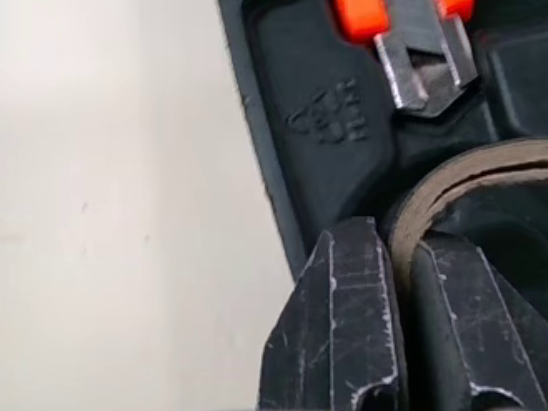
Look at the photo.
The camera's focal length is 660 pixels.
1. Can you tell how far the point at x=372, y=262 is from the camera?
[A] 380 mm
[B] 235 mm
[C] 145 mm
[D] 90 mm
D
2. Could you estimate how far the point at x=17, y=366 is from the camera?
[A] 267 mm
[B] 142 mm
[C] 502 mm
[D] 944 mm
B
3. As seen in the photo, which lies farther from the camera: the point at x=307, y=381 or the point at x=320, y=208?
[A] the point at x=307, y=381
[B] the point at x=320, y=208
B
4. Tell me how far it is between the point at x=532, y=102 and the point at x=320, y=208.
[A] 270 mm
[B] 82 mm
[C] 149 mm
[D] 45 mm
D
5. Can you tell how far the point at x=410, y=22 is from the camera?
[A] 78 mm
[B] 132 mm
B
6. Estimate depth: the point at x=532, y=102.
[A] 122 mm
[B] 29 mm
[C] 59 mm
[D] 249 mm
A
